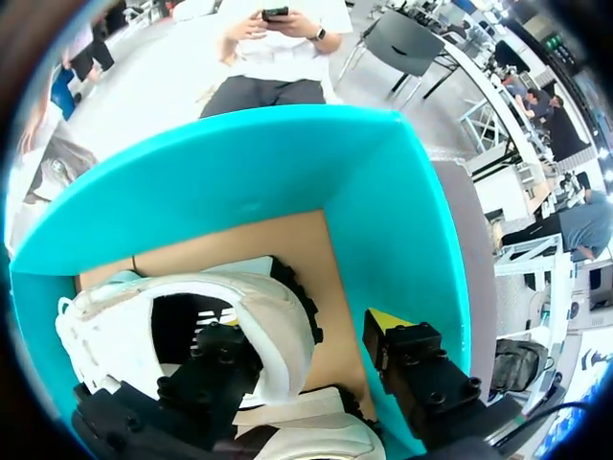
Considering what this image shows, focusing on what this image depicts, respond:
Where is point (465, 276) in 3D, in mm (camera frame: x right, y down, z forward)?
(62, 18, 69)

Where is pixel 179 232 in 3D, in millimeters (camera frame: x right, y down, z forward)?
(-115, -3, 137)

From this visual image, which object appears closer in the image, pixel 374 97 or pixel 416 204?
pixel 416 204

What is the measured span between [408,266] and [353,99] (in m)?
1.646

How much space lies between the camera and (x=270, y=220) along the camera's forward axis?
0.186 metres

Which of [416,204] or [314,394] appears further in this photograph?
[314,394]

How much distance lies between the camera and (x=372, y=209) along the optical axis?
0.117 meters

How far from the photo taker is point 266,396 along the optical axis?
7.0 centimetres

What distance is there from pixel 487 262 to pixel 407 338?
13.71 inches

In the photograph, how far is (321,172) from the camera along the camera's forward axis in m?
0.113

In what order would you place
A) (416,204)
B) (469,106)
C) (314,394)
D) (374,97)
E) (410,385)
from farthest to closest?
1. (469,106)
2. (374,97)
3. (314,394)
4. (416,204)
5. (410,385)

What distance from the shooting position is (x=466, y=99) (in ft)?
6.608

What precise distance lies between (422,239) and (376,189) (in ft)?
0.128

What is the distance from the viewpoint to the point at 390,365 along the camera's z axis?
67mm

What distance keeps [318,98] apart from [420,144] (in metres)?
0.633

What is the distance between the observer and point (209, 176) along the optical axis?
80mm

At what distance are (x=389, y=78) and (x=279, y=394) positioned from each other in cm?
232.3

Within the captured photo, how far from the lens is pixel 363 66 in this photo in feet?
4.721

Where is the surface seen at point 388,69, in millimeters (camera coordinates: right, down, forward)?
(741, -1805, 1541)

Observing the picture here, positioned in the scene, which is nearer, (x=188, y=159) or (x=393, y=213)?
(x=188, y=159)

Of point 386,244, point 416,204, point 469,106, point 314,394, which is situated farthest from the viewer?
point 469,106

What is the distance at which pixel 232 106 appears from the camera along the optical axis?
1.591ft
